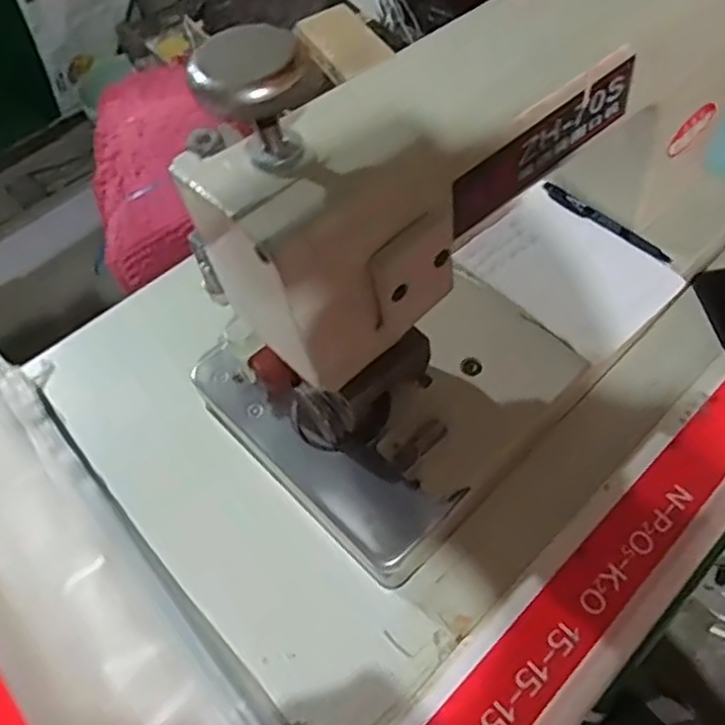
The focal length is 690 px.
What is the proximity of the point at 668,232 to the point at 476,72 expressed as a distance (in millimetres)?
238

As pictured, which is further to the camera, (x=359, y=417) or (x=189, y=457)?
(x=189, y=457)

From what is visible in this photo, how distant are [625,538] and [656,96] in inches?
15.78

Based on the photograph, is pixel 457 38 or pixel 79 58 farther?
pixel 79 58

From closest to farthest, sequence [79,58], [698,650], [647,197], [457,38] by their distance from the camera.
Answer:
[457,38], [647,197], [698,650], [79,58]

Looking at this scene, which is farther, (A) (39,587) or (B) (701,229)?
(B) (701,229)

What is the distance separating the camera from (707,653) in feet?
3.378

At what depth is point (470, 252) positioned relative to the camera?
23.40 inches

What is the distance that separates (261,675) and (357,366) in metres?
0.237

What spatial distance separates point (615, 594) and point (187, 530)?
33.0cm

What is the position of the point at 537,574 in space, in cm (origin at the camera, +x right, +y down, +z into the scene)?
(12.9, 15.6, 49.1)

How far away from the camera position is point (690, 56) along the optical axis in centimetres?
55.7

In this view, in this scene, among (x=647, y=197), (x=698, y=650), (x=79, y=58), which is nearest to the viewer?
(x=647, y=197)

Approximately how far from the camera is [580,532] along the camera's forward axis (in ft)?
1.648

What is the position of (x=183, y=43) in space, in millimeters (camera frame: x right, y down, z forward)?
(-355, -649, 1453)

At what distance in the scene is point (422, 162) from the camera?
34.2 centimetres

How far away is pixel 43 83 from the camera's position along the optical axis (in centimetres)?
157.9

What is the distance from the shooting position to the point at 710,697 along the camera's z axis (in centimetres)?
98.6

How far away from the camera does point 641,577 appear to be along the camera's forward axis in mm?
483

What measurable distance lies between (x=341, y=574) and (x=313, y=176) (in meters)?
0.313

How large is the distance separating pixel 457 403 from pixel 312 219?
242 mm

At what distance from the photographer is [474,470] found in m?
0.491

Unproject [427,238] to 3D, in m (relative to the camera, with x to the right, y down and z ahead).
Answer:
(0.037, -0.069, 0.376)
